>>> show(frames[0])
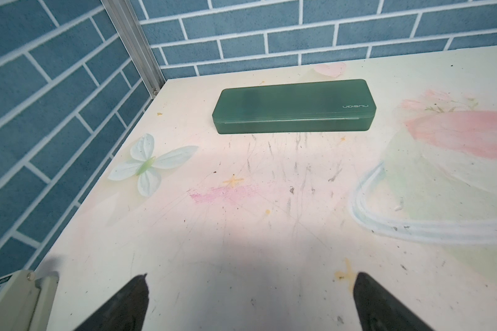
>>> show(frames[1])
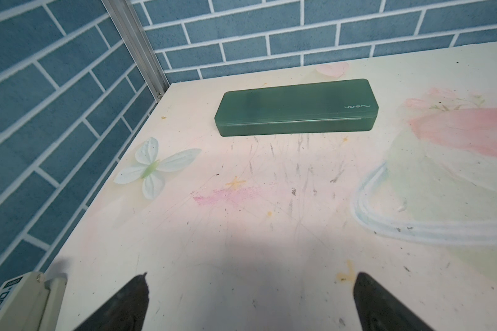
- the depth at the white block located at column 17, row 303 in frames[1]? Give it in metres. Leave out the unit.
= 0.160
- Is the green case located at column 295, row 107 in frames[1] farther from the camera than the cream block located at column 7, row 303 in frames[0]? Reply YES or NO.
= YES
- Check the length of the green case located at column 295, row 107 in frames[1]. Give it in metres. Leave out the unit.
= 0.201
